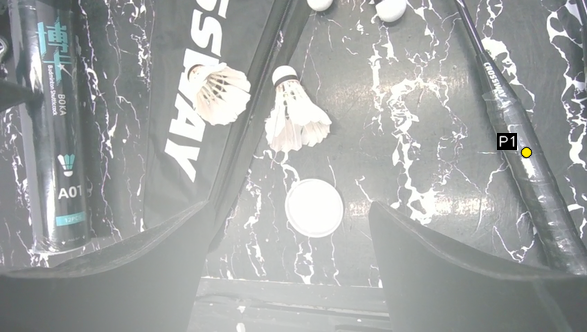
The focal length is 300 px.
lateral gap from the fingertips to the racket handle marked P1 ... right 193 mm
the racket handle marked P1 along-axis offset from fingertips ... 88 mm
